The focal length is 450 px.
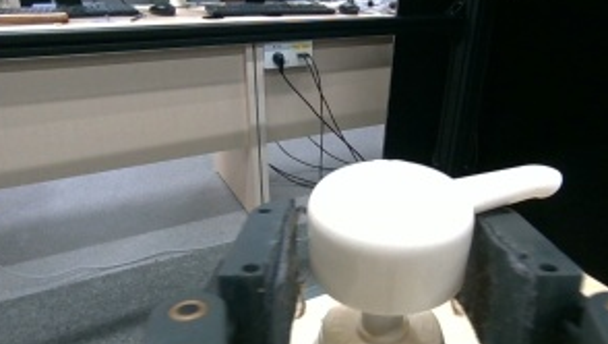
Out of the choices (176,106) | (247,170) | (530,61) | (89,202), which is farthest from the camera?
(89,202)

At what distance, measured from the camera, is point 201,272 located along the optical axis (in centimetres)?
150.8

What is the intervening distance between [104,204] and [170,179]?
309mm

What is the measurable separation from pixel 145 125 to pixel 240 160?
1.430 feet

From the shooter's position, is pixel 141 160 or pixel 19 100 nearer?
pixel 19 100

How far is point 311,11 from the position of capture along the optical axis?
157.7 cm

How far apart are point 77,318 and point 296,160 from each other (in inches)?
45.90

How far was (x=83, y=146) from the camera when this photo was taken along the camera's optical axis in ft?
4.589

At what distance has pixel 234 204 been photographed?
6.265ft

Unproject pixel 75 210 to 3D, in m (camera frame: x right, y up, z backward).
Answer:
(-0.912, -0.157, -1.874)

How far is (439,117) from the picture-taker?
1320 millimetres

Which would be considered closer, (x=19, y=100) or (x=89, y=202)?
(x=19, y=100)

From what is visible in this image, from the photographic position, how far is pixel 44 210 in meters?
1.875

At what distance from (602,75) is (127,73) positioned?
4.088 ft

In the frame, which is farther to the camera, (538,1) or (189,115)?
(189,115)

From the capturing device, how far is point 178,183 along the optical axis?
2080mm

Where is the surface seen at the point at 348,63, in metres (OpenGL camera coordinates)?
(0.163, 0.388, -1.634)

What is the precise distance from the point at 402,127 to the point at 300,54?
44.3cm

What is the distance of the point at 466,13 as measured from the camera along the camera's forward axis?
1148 millimetres

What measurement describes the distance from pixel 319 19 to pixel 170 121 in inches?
25.74

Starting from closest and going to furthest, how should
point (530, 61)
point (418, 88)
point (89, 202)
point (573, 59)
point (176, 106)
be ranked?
point (573, 59)
point (530, 61)
point (418, 88)
point (176, 106)
point (89, 202)

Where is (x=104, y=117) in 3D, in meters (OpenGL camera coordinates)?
(-0.585, 0.159, -1.391)

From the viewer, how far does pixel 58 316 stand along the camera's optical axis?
1336 millimetres
